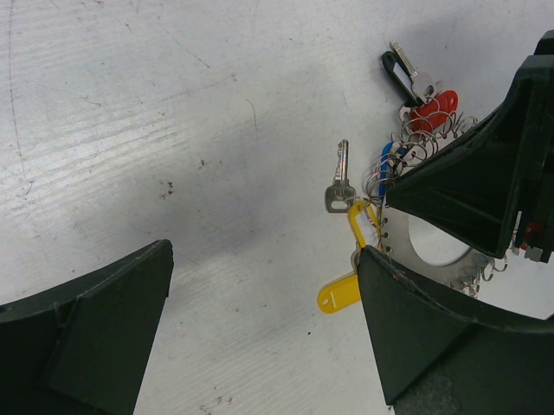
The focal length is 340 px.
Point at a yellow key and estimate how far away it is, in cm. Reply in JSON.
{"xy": [338, 294], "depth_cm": 25.5}
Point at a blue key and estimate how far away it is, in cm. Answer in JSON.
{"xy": [387, 160], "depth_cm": 25.4}
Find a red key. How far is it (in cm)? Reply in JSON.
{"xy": [432, 108], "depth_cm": 26.1}
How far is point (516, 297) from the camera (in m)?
0.33
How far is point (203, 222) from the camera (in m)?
0.22
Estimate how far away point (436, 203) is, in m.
0.20
